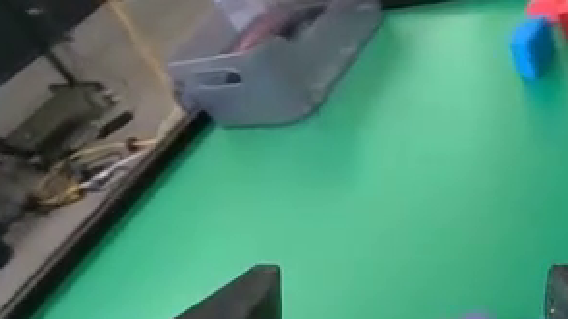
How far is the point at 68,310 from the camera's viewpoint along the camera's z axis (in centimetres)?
50.5

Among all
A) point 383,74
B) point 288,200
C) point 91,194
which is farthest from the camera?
point 91,194

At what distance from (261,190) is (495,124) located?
188 mm

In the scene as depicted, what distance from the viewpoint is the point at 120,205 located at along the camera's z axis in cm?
58.2

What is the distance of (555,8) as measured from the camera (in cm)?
44.2

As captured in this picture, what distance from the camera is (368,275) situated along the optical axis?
0.37 meters

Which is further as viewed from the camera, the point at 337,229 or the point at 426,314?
the point at 337,229

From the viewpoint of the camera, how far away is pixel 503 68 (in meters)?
0.46

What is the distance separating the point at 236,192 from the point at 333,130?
0.09m

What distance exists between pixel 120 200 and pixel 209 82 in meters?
0.13

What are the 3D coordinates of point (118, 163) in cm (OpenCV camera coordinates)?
(-72.2, 2.0, 288.8)

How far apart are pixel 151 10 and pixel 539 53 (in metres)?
4.43

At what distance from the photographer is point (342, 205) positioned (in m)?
0.43

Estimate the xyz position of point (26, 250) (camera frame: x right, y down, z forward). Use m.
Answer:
(-1.049, 0.376, 2.697)

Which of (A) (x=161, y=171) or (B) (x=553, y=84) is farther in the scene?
(A) (x=161, y=171)

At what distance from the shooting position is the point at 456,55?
506 millimetres

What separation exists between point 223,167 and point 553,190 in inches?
11.76

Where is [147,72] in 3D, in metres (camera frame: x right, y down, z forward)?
(-0.750, -0.486, 3.648)

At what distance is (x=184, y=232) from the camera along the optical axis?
1.664 feet

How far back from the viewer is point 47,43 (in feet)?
11.39

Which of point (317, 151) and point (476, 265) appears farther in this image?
point (317, 151)

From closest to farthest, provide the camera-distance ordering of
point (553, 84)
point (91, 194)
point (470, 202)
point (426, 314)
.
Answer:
1. point (426, 314)
2. point (470, 202)
3. point (553, 84)
4. point (91, 194)

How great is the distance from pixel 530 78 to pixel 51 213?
2.70m
